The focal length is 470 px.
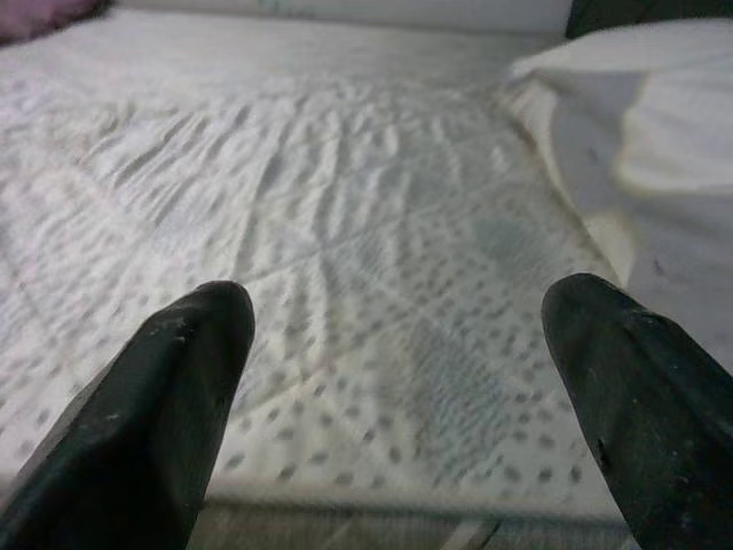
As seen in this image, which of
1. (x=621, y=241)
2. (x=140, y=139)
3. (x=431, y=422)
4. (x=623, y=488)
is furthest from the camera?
(x=140, y=139)

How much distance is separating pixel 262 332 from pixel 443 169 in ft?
1.054

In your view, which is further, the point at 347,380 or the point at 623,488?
the point at 347,380

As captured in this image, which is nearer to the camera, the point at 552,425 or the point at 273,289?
the point at 552,425

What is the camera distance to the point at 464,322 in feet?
1.074

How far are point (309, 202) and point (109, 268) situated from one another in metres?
0.184

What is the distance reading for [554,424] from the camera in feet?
0.868

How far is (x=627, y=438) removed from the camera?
0.237 feet

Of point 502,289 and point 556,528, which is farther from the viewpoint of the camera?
point 502,289

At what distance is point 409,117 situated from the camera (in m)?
0.672

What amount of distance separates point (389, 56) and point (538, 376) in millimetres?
863

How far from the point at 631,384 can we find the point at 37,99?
32.23 inches

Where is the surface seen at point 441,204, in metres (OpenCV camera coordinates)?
(0.072, -0.070, 0.467)

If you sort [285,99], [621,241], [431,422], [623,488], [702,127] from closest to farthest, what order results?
[623,488]
[431,422]
[702,127]
[621,241]
[285,99]

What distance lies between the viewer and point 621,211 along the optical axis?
1.196ft

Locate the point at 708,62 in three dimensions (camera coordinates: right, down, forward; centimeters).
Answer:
(27.0, -16.8, 36.9)

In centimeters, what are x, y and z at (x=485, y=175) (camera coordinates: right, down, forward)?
(13.2, -11.2, 53.1)

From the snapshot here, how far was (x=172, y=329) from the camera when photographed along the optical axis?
0.072 metres

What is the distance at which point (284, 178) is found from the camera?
49.2cm

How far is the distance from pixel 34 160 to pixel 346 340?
427mm

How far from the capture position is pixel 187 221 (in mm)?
412

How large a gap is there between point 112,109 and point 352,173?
0.373m

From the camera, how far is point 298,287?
0.347 meters
